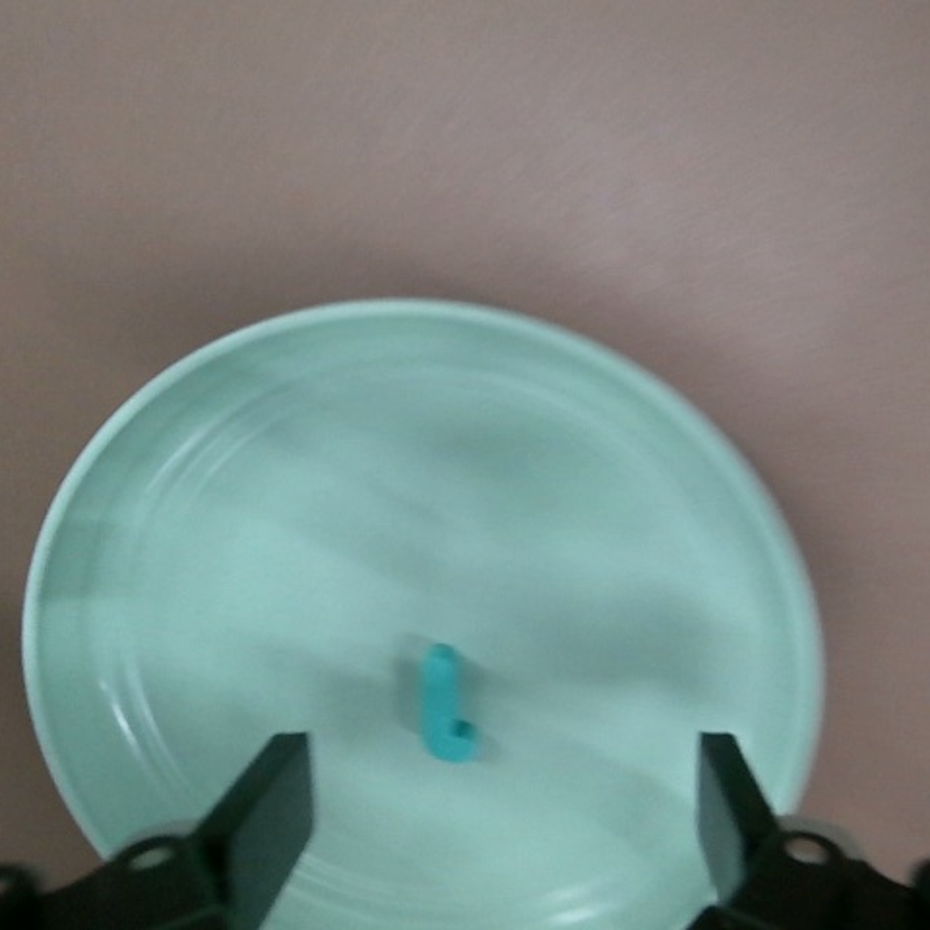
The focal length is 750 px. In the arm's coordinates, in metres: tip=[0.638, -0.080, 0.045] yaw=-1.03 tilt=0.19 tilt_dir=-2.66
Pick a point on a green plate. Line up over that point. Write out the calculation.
Green plate: at (359, 485)
Going straight down, the gripper lands at: (516, 656)
Gap right in the picture ~ -0.039 m
Gap up in the picture ~ 0.049 m
Picture right, in the arm's axes = (cos(yaw), sin(yaw)) = (cos(-1.03), sin(-1.03)) = (0.515, -0.857)
Picture up, in the arm's axes = (-sin(yaw), cos(yaw)) = (0.857, 0.515)
Move = gap right * picture right + gap up * picture up = -0.039 * (0.515, -0.857) + 0.049 * (0.857, 0.515) = (0.022, 0.059) m
Target = tip + move = (0.638, -0.080) + (0.022, 0.059) = (0.660, -0.021) m
Distance to move = sqrt(0.022**2 + 0.059**2) = 0.063 m
Lined up already (within 0.02 m)? 0.063 >= 0.02, so no
